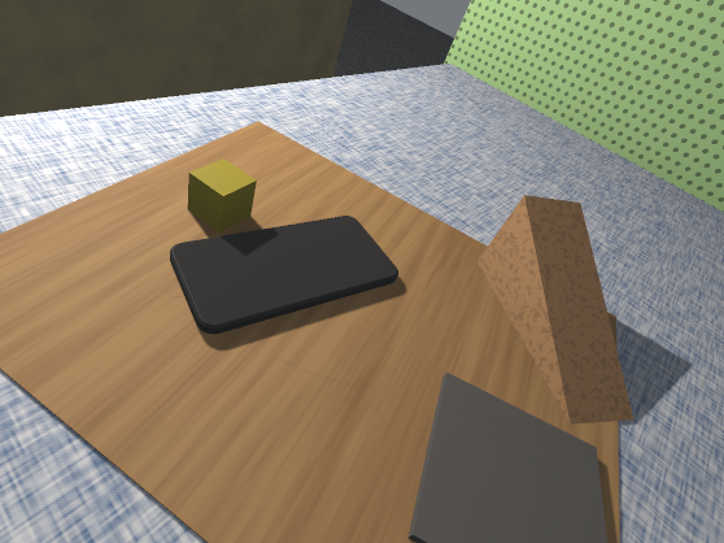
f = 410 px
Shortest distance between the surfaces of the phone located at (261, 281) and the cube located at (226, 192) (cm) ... 1
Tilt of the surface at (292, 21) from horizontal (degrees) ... 90
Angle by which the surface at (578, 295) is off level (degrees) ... 26
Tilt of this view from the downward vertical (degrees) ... 49
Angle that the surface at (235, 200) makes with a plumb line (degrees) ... 0
